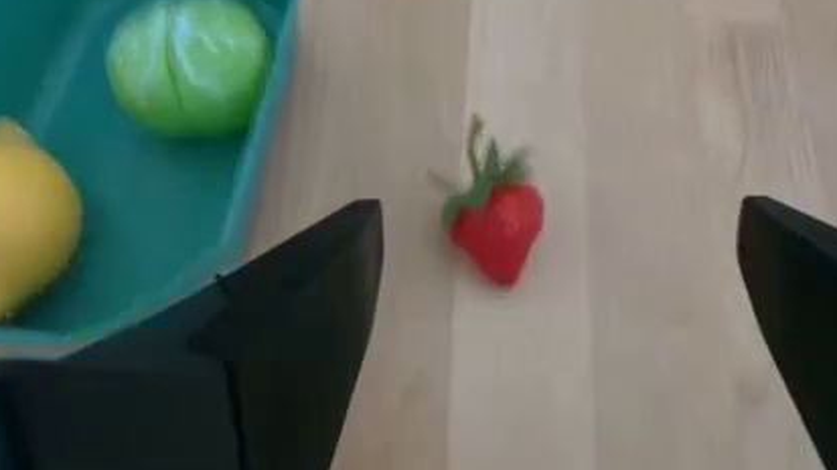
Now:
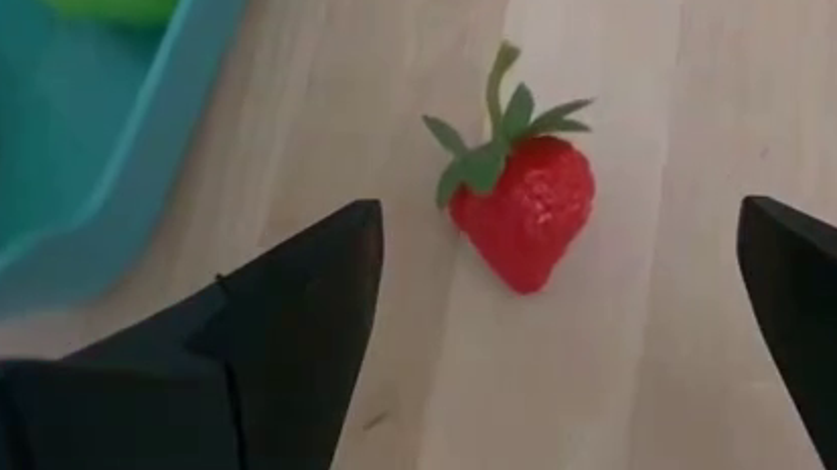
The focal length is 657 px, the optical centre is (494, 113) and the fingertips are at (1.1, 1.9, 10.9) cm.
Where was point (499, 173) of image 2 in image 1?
[487, 197]
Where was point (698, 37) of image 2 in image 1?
[597, 105]
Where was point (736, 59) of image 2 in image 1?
[624, 118]
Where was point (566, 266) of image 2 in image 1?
[531, 263]
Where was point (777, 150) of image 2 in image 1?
[658, 177]
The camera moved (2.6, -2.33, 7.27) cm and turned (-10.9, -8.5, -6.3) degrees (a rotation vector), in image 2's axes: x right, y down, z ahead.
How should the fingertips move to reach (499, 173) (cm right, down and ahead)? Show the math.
Match in image 1: (487, 197)
Lens distortion: small
Without the rotation = (487, 197) rotated by (10.9, 8.5, 6.3) degrees = (583, 76)
Shift in y = 76 - 173 = -97 px
Pixels from centre = 76 - 113 = -37 px
Depth = (focal length * move down - pixels from centre * move ahead) / shift = (657 * (-2.33) - (-37) * 7.27) / (-97) = (-1530.81 - (-268.99)) / (-97) = -1261.82 / (-97) = 13.0 cm
Right of the camera = (x - centre x) * depth / focal length = (499 - 494) * 13.0 / 657 = 0.1 cm
Down from the camera = (y - centre y) * depth / focal length = (173 - 113) * 13.0 / 657 = 1.2 cm
From the fingertips = (right, down, depth) - fingertips = (0.1, 1.2, 13.0) - (1.1, 1.9, 10.9) = (-1.0, -0.7, 2.1) cm
Between the fingers? no
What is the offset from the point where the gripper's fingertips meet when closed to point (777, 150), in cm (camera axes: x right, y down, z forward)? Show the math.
Match in image 1: (658, 177)
Lens distortion: small
Without the rotation = (658, 177) rotated by (10.9, 8.5, 6.3) degrees = (764, 76)
Shift in y = 76 - 150 = -74 px
Pixels from centre = 76 - 113 = -37 px
Depth = (focal length * move down - pixels from centre * move ahead) / shift = (657 * (-2.33) - (-37) * 7.27) / (-74) = (-1530.81 - (-268.99)) / (-74) = -1261.82 / (-74) = 17.1 cm
Right of the camera = (x - centre x) * depth / focal length = (777 - 494) * 17.1 / 657 = 7.4 cm
Down from the camera = (y - centre y) * depth / focal length = (150 - 113) * 17.1 / 657 = 1.0 cm
From the fingertips = (right, down, depth) - fingertips = (7.4, 1.0, 17.1) - (1.1, 1.9, 10.9) = (6.3, -0.9, 6.2) cm
Between the fingers? no
